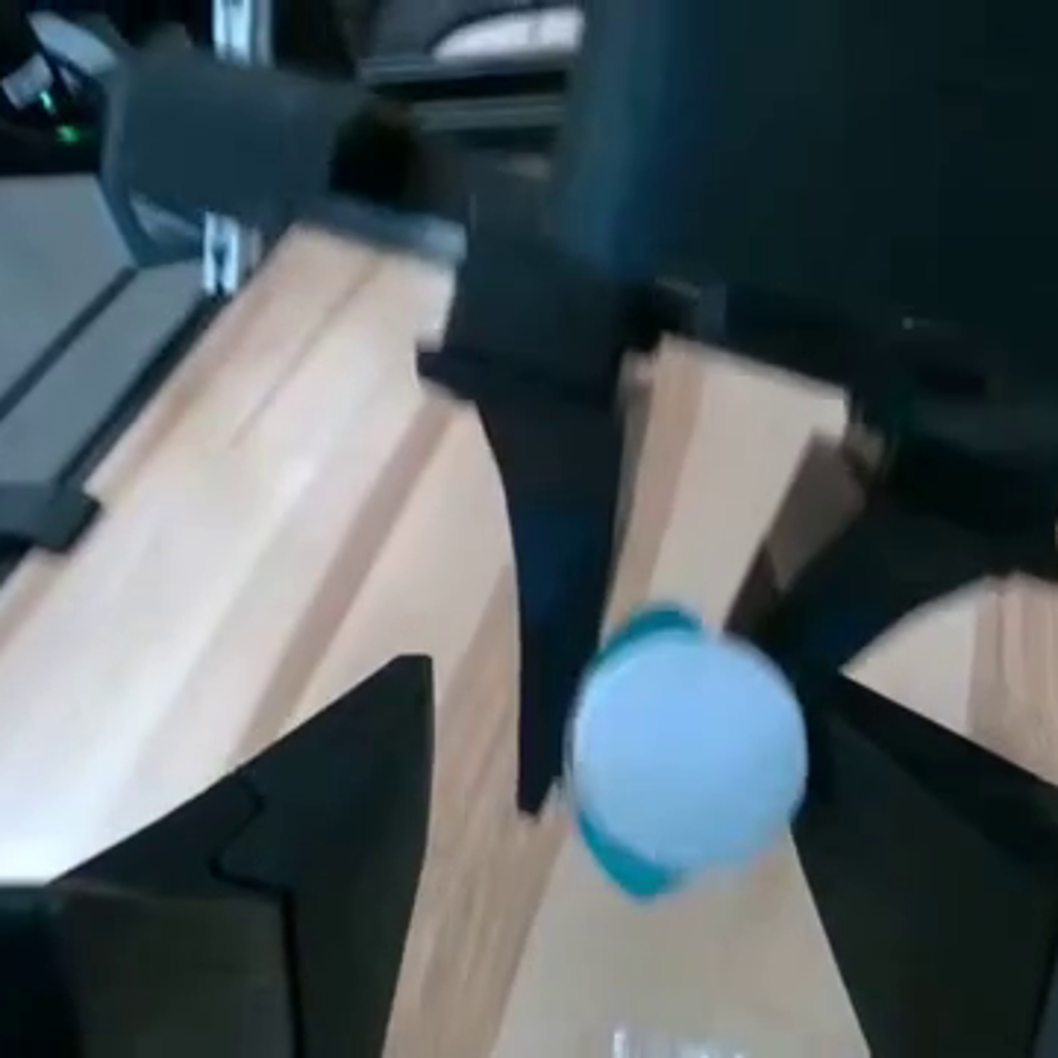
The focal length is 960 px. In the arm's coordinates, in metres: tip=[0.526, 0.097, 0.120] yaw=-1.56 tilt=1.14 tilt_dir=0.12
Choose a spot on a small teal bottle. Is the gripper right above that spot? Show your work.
Small teal bottle: at (686, 736)
Spot straight below the gripper: (704, 1035)
Error right in the picture: about 0.009 m
Error up in the picture: about -0.013 m, after correcting for the viewing angle (in raw pixels, the point is above the landing spot)
Picture right, in the arm's axes = (cos(yaw), sin(yaw)) = (cos(-1.56), sin(-1.56)) = (0.011, -1.000)
Picture up, in the arm's axes = (-sin(yaw), cos(yaw)) = (1.000, 0.011)
Move = error right * picture right + error up * picture up = 0.009 * (0.011, -1.000) + (-0.013) * (1.000, 0.011) = (-0.013, -0.009) m
Goal = tip + move = (0.526, 0.097) + (-0.013, -0.009) = (0.513, 0.088) m
Distance to move = sqrt((-0.013)^2 + (-0.009)^2) = 0.016 m
Lined up (within 0.02 m)? 0.016 < 0.02, so yes
